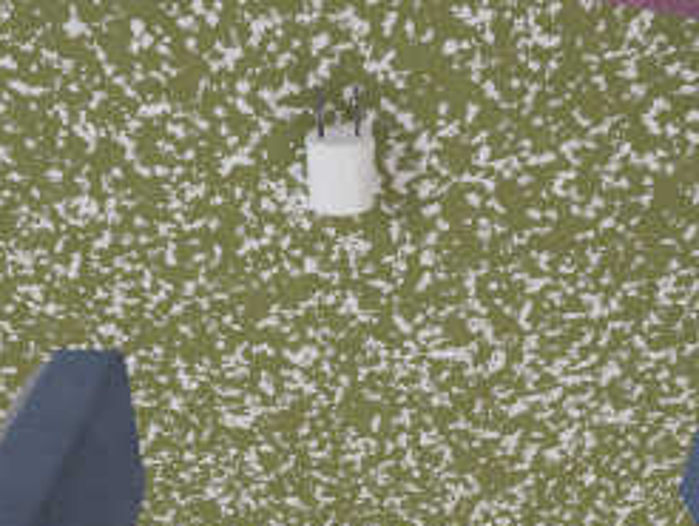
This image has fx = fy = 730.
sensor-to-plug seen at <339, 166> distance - 9.8 inches
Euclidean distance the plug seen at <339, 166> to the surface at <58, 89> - 4.0 inches
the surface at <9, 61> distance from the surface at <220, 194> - 3.3 inches
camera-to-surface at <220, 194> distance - 10.9 inches
